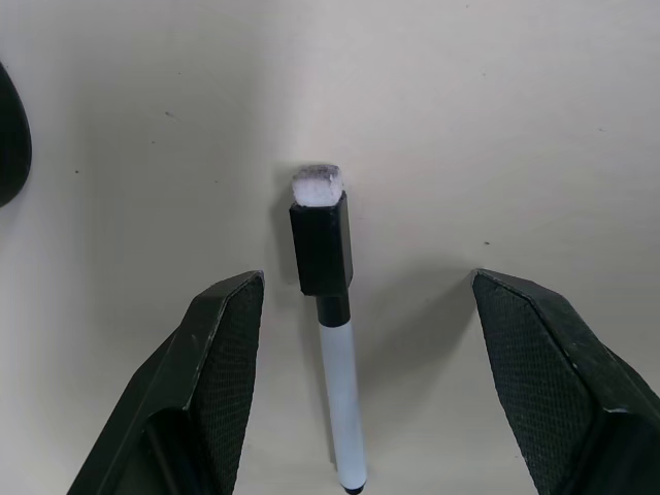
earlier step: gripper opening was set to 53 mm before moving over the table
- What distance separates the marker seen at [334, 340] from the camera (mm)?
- Maybe 102 mm.
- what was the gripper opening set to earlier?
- 53 mm
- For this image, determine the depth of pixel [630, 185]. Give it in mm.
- Approximately 82 mm.
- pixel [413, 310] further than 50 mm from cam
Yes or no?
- yes
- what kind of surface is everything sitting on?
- a plain pale flat surface with small dark specks
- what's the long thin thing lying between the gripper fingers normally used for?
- it's a marker, used for writing or drawing.
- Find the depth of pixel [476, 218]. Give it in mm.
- 91 mm from the camera.
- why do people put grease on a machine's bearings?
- it cuts down friction and wear so the parts turn smoothly.
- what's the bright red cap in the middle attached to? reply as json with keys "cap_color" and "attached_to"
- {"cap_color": "black, not red", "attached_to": "a marker with a white barrel"}
